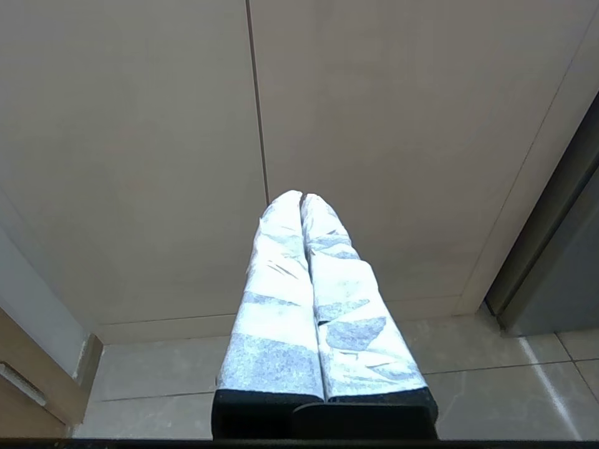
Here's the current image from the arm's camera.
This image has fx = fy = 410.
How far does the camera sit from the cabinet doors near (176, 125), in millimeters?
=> ~573 mm
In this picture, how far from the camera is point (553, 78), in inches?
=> ~24.1 in
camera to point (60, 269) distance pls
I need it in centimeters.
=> ~73.9 cm
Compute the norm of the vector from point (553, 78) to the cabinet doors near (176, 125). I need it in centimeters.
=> ~54.7 cm
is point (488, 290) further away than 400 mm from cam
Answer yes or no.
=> Yes
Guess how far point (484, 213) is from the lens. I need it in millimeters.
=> ~798 mm
